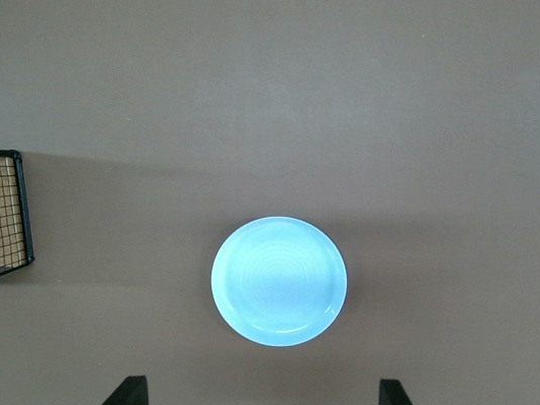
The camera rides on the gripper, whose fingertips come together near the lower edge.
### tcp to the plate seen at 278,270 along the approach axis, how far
391 millimetres

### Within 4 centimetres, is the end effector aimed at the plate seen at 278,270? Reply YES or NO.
YES

